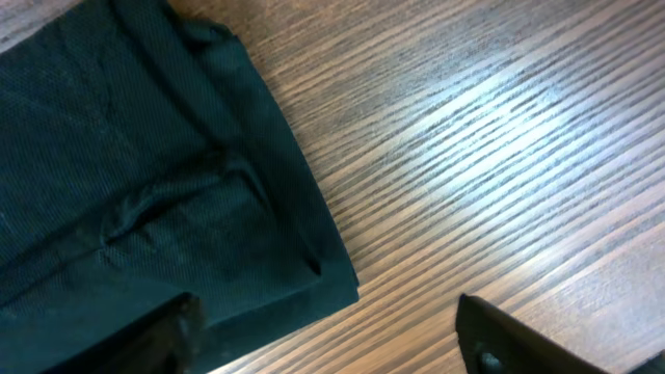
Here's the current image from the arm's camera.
With depth held fixed, what translation aligns the gripper with the dark fabric located at [162, 204]? (Unit: inches) Answer in a sentence.
It needs 2.3 in left and 0.6 in up.

How far forward until the jaws are level with the dark fabric located at [162, 204]? (Unit: inches) Tell me briefly.
Approx. 1.3 in.

